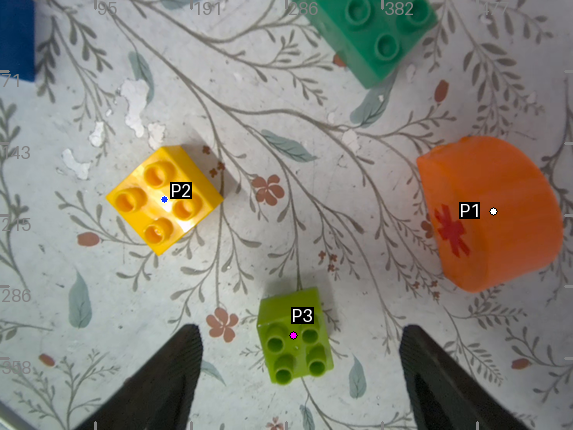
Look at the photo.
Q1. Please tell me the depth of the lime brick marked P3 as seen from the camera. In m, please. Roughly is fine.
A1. 0.12 m.

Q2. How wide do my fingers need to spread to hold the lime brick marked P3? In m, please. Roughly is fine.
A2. 0.03 m.

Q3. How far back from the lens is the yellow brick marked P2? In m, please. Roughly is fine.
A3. 0.11 m.

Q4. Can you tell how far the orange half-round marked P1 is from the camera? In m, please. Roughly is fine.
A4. 0.10 m.

